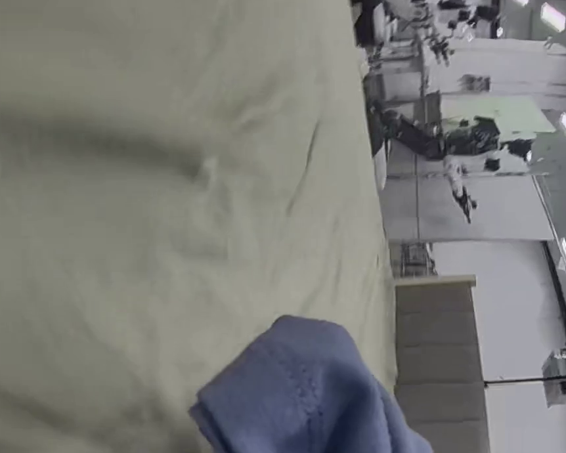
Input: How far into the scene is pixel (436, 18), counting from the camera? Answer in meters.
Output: Approx. 3.37 meters.
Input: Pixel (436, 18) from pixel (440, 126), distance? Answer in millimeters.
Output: Approx. 1591 millimeters.
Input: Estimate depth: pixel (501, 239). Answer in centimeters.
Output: Approx. 282 centimeters.
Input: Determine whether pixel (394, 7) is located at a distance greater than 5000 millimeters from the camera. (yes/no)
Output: No.
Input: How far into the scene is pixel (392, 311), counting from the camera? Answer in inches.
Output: Approx. 54 inches.
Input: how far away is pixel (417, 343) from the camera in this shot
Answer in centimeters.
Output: Approx. 134 centimeters.
